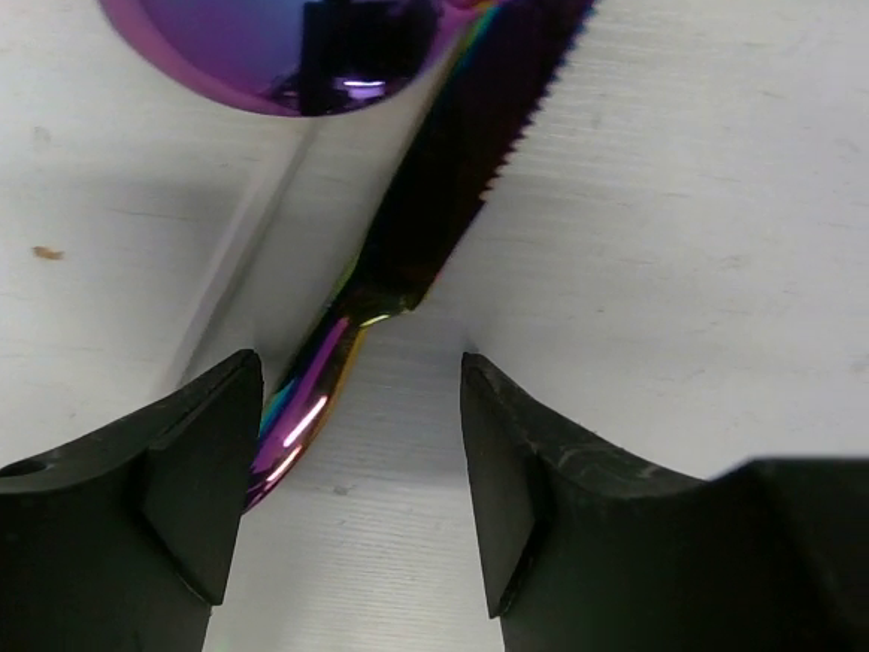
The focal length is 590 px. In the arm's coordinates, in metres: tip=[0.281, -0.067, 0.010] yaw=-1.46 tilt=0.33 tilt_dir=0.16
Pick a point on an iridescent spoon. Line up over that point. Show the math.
Iridescent spoon: at (269, 24)
Spot straight below the gripper: (358, 364)
Gap right in the image ≈ -0.014 m
Gap up in the image ≈ 0.080 m
Image right, in the arm's axes = (cos(yaw), sin(yaw)) = (cos(-1.46), sin(-1.46)) = (0.111, -0.994)
Image up, in the arm's axes = (-sin(yaw), cos(yaw)) = (0.994, 0.111)
Move = gap right × image right + gap up × image up = -0.014 × (0.111, -0.994) + 0.080 × (0.994, 0.111) = (0.078, 0.023) m
New position = tip + move = (0.281, -0.067) + (0.078, 0.023) = (0.359, -0.044) m
Distance to move = √(0.078² + 0.023²) = 0.081 m
Lined up to begin with (within 0.02 m)? 0.081 ≥ 0.02, so no
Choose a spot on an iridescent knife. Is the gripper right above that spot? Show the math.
Iridescent knife: at (478, 114)
Spot straight below the gripper: (358, 364)
Gap right in the image ≈ 0.024 m
Gap up in the image ≈ 0.064 m
Image right, in the arm's axes = (cos(yaw), sin(yaw)) = (cos(-1.46), sin(-1.46)) = (0.111, -0.994)
Image up, in the arm's axes = (-sin(yaw), cos(yaw)) = (0.994, 0.111)
Move = gap right × image right + gap up × image up = 0.024 × (0.111, -0.994) + 0.064 × (0.994, 0.111) = (0.066, -0.017) m
New position = tip + move = (0.281, -0.067) + (0.066, -0.017) = (0.347, -0.084) m
Distance to move = √(0.066² + (-0.017)²) = 0.068 m
Lined up (within 0.02 m)? 0.068 ≥ 0.02, so no
